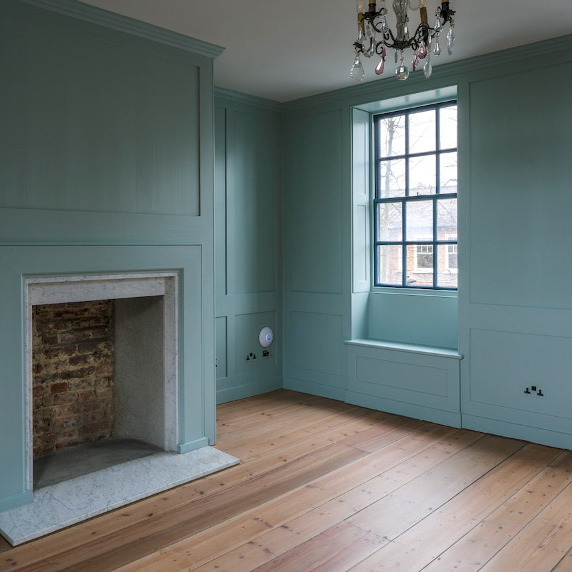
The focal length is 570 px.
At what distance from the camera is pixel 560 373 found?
3.99 meters

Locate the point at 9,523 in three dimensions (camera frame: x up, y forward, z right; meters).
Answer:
(-1.22, 2.91, -1.42)

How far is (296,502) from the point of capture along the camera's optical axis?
3207 mm

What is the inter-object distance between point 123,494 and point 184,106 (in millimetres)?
2519

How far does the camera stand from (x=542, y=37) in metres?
3.88

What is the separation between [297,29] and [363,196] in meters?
1.88

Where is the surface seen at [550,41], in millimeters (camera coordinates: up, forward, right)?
(1684, 3914, 1822)

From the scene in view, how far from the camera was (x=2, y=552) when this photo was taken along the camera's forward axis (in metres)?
2.69

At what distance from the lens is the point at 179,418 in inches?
154

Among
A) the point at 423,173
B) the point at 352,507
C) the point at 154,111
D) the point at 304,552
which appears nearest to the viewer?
the point at 304,552

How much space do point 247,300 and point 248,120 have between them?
5.55ft

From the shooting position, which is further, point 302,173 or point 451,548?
point 302,173

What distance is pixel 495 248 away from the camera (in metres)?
4.28

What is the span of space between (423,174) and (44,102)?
314cm

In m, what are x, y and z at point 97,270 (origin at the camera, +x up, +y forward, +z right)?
(0.09, 3.42, -1.14)

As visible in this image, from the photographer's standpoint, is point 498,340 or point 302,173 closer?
point 498,340

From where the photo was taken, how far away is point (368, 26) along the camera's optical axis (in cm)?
223

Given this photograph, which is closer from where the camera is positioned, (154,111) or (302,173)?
(154,111)

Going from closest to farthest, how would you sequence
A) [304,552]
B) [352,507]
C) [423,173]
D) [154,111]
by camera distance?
[304,552], [352,507], [154,111], [423,173]

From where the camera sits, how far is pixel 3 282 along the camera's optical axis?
302 centimetres

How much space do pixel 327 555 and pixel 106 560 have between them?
3.34 feet

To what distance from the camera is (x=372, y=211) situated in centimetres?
538

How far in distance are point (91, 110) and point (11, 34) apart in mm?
557
